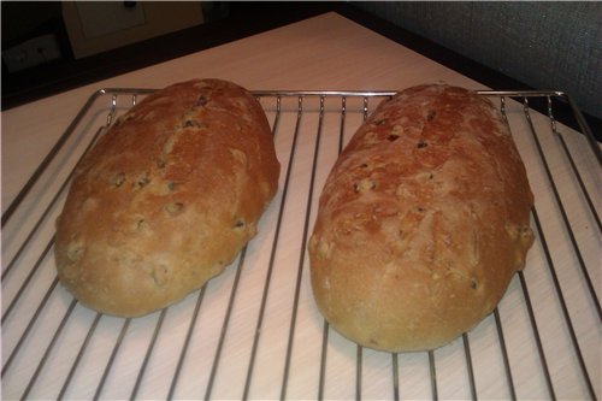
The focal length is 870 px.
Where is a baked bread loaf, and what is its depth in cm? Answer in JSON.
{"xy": [422, 222], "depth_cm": 62.7}
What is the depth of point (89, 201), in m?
0.679
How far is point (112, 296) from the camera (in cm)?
64.5
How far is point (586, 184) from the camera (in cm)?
75.4
